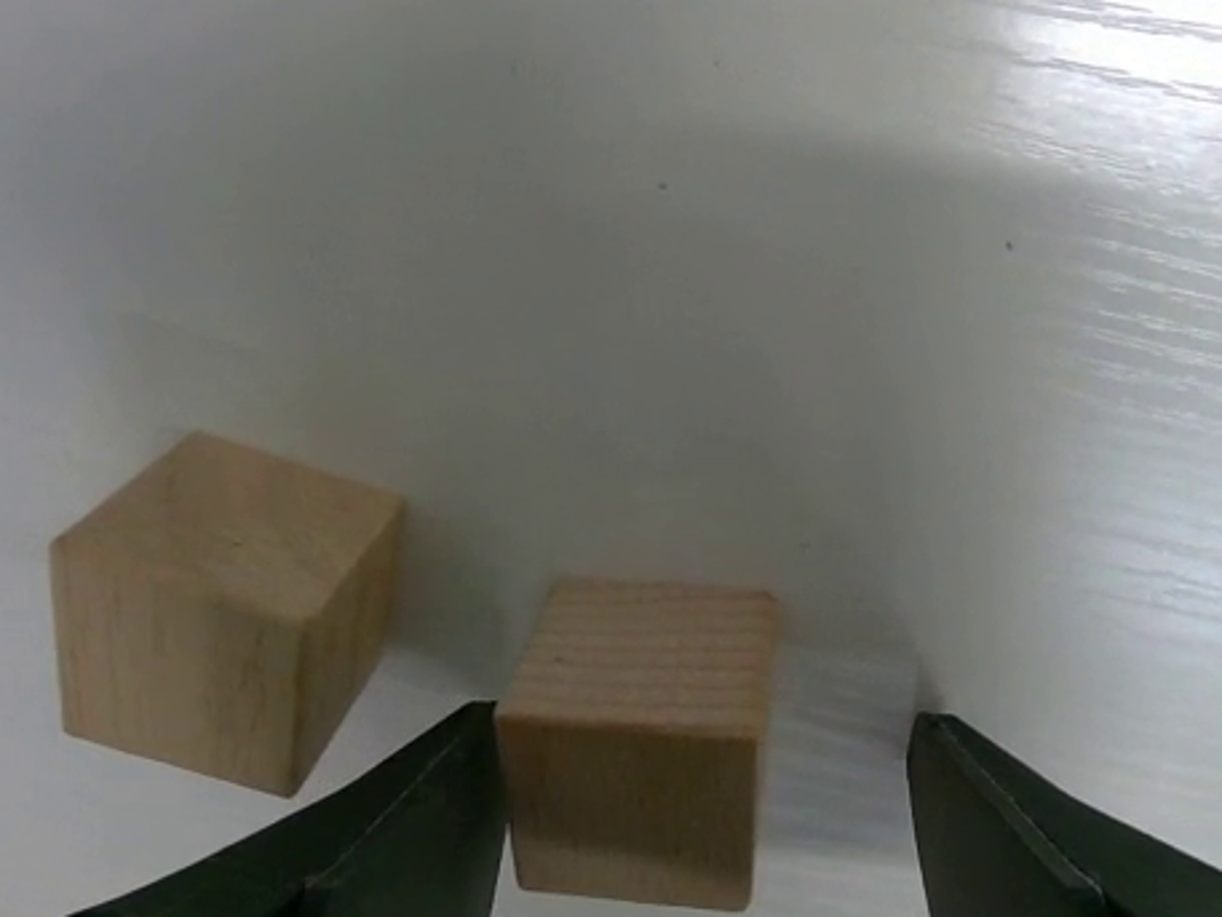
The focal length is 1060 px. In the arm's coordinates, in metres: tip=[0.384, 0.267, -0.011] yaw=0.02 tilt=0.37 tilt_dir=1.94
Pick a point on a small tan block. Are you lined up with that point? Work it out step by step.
Small tan block: at (225, 592)
Where the gripper would land: (703, 732)
Offset right in the image ≈ -0.048 m
Offset up in the image ≈ 0.035 m
Image right, in the arm's axes = (cos(yaw), sin(yaw)) = (cos(0.02), sin(0.02)) = (1.000, 0.020)
Image up, in the arm's axes = (-sin(yaw), cos(yaw)) = (-0.020, 1.000)
Move = offset right · image right + offset up · image up = -0.048 · (1.000, 0.020) + 0.035 · (-0.020, 1.000) = (-0.049, 0.034) m
New position = tip + move = (0.384, 0.267) + (-0.049, 0.034) = (0.335, 0.301) m
Length of the move = √((-0.049)² + 0.034²) = 0.060 m
Lined up (within 0.02 m)? 0.060 ≥ 0.02, so no
